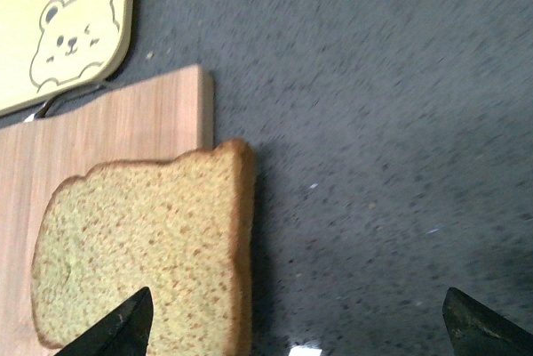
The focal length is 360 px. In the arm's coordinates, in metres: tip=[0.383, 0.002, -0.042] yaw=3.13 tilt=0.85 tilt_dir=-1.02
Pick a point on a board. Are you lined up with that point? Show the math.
Board: at (158, 117)
Spot straight below the gripper: (361, 290)
Error right in the image: about -0.115 m
Error up in the image: about 0.101 m
Image right, in the arm's axes = (cos(yaw), sin(yaw)) = (cos(3.13), sin(3.13)) = (-1.000, 0.012)
Image up, in the arm's axes = (-sin(yaw), cos(yaw)) = (-0.012, -1.000)
Move = error right * image right + error up * image up = -0.115 * (-1.000, 0.012) + 0.101 * (-0.012, -1.000) = (0.114, -0.102) m
Target = tip + move = (0.383, 0.002) + (0.114, -0.102) = (0.497, -0.100) m
Distance to move = sqrt(0.114^2 + (-0.102)^2) = 0.153 m
Lined up (within 0.02 m)? 0.153 >= 0.02, so no
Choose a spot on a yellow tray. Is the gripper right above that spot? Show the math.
Yellow tray: at (42, 48)
Spot straight below the gripper: (361, 290)
Error right in the image: about -0.265 m
Error up in the image: about 0.198 m
Image right, in the arm's axes = (cos(yaw), sin(yaw)) = (cos(3.13), sin(3.13)) = (-1.000, 0.012)
Image up, in the arm's axes = (-sin(yaw), cos(yaw)) = (-0.012, -1.000)
Move = error right * image right + error up * image up = -0.265 * (-1.000, 0.012) + 0.198 * (-0.012, -1.000) = (0.263, -0.201) m
Target = tip + move = (0.383, 0.002) + (0.263, -0.201) = (0.646, -0.199) m
Distance to move = sqrt(0.263^2 + (-0.201)^2) = 0.331 m
Lined up (within 0.02 m)? 0.331 >= 0.02, so no
